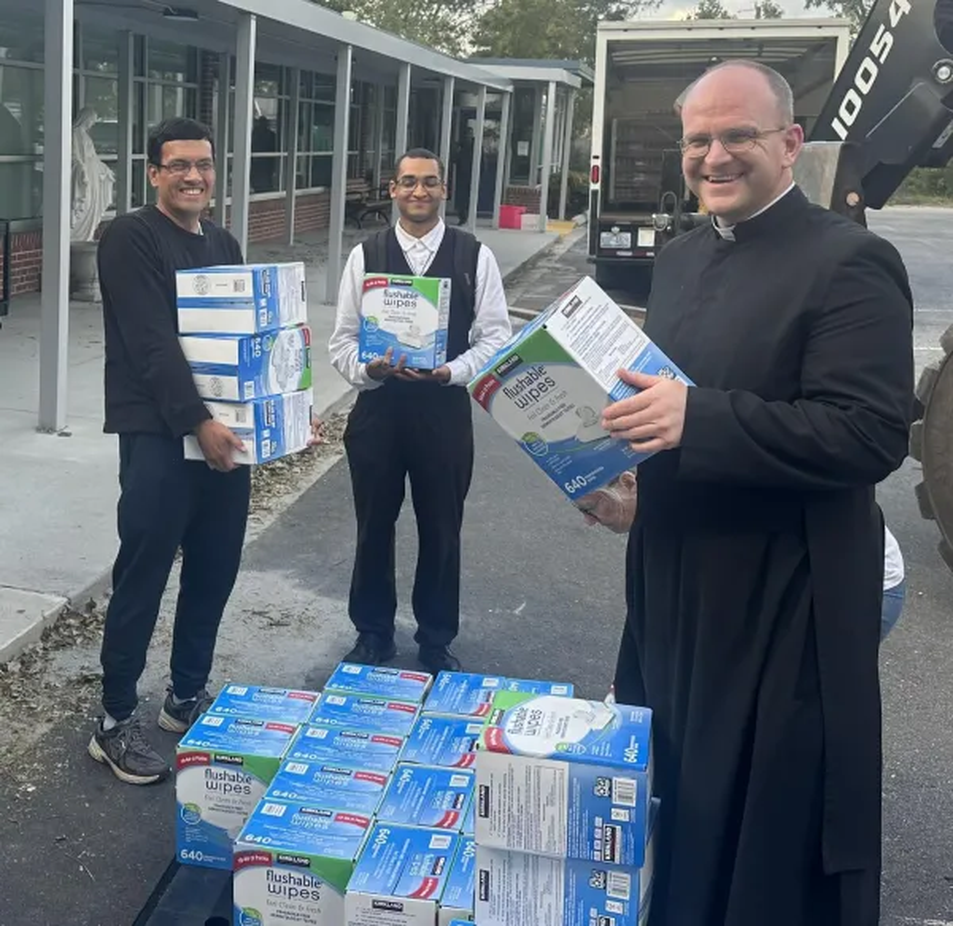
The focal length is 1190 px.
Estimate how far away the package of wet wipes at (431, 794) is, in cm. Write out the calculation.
Endpoints: (383, 796), (472, 807)
Real size ≈ 21.4 cm
Size in the image = √((472 - 383)² + (807 - 796)²) = 90 px
Depth = focal length × real size / size in the image = 1190 × 21.4 / 90 = 283.0 cm
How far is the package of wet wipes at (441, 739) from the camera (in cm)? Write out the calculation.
Endpoints: (407, 738), (477, 746)
Real size ≈ 18.3 cm
Size in the image = √((477 - 407)² + (746 - 738)²) = 70 px
Depth = focal length × real size / size in the image = 1190 × 18.3 / 70 = 311.1 cm
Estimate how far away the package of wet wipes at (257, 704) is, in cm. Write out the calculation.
Endpoints: (215, 697), (313, 708)
Real size ≈ 27.0 cm
Size in the image = √((313 - 215)² + (708 - 697)²) = 99 px
Depth = focal length × real size / size in the image = 1190 × 27.0 / 99 = 324.5 cm
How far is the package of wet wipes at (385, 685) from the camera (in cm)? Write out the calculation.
Endpoints: (331, 674), (429, 688)
Real size ≈ 28.3 cm
Size in the image = √((429 - 331)² + (688 - 674)²) = 99 px
Depth = focal length × real size / size in the image = 1190 × 28.3 / 99 = 340.2 cm
